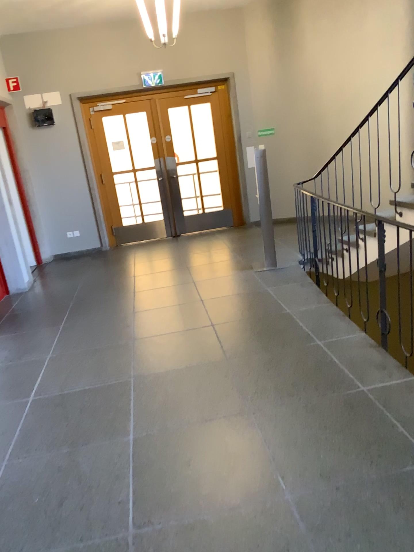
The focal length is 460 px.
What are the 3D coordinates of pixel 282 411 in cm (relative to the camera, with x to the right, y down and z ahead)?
(43, 81, 259)

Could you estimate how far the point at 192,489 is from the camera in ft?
6.91

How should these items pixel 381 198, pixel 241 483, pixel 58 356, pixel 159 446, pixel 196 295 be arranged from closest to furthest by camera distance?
pixel 241 483, pixel 159 446, pixel 58 356, pixel 381 198, pixel 196 295

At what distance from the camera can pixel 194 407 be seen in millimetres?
2750

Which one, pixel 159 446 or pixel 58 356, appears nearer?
pixel 159 446

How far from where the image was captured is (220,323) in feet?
12.9

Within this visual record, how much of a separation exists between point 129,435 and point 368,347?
1.73 metres

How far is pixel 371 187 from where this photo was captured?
13.6ft

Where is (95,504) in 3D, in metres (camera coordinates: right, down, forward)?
(-0.51, 1.08, 2.10)

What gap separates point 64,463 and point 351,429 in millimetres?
1508

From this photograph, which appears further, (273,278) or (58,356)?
(273,278)

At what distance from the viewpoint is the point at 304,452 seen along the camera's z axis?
224 centimetres

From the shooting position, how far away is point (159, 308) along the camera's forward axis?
14.8 ft

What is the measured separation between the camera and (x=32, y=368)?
3.56 meters

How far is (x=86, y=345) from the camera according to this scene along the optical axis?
3877mm

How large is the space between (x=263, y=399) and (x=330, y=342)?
0.85 metres

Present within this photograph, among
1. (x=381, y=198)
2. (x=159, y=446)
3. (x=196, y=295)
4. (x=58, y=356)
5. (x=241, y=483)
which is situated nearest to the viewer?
(x=241, y=483)

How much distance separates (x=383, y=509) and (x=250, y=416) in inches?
35.0

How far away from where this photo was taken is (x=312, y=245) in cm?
460

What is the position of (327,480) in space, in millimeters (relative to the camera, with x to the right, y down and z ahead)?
(543, 942, 2041)

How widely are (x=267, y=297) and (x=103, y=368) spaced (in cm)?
173

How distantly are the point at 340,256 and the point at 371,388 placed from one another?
127 cm
